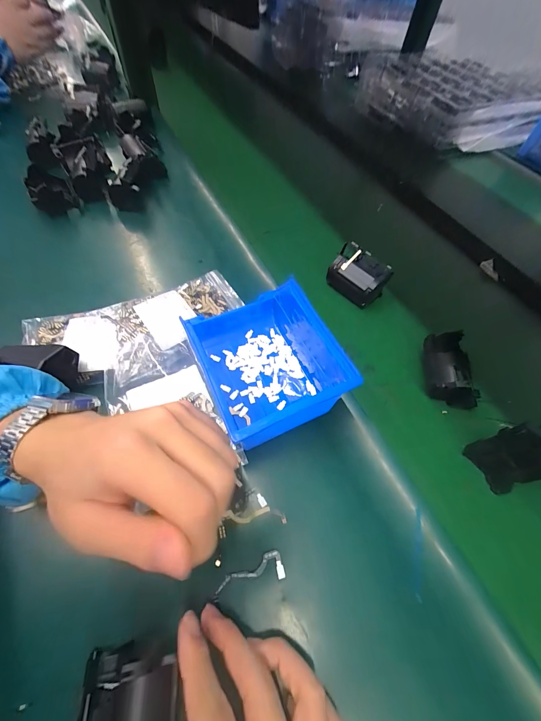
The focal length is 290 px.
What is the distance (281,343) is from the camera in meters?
0.31

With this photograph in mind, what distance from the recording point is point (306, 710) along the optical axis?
16.0 cm

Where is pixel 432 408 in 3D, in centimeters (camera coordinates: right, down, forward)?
(16.9, 5.0, 30.0)

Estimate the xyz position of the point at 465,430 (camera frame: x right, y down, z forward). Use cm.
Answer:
(19.4, 7.0, 28.5)

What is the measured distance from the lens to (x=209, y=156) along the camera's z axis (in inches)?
35.96

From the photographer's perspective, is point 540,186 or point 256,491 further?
point 540,186

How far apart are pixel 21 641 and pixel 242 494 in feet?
0.72

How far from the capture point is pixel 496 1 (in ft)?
2.99

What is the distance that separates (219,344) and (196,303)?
6.3 centimetres

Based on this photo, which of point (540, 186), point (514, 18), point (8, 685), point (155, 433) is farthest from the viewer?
point (514, 18)

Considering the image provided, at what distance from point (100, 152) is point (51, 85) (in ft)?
1.34

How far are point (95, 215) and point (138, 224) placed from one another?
0.07 m

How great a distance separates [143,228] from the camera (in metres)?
0.42

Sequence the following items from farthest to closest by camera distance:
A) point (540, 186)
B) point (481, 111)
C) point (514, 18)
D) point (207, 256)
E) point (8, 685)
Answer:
1. point (514, 18)
2. point (540, 186)
3. point (481, 111)
4. point (207, 256)
5. point (8, 685)

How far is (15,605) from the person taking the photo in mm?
245

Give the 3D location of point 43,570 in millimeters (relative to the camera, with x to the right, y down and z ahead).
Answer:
(-205, 190, 259)

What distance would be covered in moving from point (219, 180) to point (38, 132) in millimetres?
645

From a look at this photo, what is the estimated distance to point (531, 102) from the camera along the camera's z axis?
62.3cm

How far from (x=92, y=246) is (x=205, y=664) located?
1.546ft

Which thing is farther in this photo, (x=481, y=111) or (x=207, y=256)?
(x=481, y=111)

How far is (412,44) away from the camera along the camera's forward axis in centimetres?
73.4

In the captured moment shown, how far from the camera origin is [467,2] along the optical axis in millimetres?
871

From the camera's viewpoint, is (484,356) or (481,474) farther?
(484,356)
